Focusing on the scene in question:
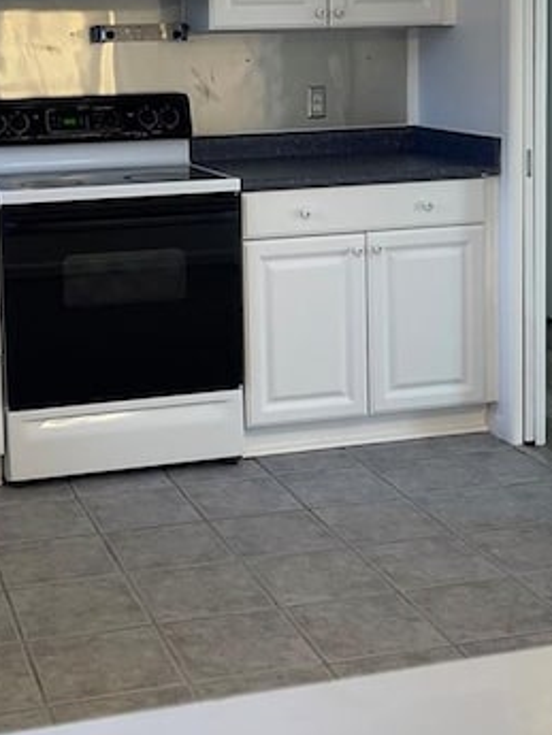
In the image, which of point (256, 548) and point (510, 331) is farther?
point (510, 331)

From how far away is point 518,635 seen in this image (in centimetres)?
311

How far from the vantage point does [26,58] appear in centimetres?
436

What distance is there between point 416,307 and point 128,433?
100 centimetres

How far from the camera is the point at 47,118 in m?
4.34

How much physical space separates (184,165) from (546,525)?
1.68 meters

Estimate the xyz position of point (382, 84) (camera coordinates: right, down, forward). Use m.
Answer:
(0.39, -1.03, 4.83)

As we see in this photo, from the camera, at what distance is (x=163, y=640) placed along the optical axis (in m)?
3.11

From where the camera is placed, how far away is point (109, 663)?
3.00m

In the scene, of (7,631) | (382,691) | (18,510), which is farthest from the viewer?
(18,510)

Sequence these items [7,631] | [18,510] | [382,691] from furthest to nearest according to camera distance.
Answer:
[18,510], [7,631], [382,691]

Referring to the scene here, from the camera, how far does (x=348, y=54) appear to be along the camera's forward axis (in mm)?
4747

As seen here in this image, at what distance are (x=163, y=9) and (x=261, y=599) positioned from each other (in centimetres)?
214

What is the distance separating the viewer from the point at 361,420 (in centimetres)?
444

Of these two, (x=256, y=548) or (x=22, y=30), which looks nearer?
(x=256, y=548)

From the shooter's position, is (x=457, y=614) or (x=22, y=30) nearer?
(x=457, y=614)

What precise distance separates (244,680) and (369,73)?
8.44 feet

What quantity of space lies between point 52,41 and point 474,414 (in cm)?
189

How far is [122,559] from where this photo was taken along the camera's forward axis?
3.56 metres

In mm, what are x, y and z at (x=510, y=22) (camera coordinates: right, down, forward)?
(738, -1081, 4135)

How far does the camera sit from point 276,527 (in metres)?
3.77

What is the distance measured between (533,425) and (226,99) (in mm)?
1508

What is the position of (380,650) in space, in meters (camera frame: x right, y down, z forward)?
(0.22, 0.61, 3.06)
